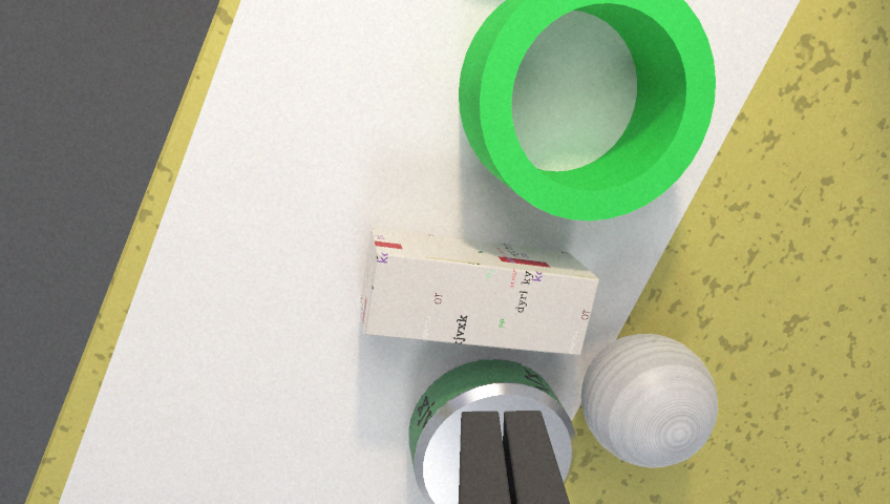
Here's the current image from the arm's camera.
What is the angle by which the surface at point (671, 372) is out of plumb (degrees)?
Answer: 40°
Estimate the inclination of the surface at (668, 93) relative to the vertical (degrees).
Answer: 0°
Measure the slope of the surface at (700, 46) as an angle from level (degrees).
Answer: 0°
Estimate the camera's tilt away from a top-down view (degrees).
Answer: 19°
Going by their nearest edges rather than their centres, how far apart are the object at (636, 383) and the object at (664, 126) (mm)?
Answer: 72 millimetres
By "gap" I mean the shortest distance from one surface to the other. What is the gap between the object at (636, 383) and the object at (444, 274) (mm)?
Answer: 20 millimetres
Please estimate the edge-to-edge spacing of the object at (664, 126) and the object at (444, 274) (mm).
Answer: 27 millimetres
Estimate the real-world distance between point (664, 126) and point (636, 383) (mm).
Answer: 119 millimetres
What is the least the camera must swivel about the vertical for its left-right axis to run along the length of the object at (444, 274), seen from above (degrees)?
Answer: 10°
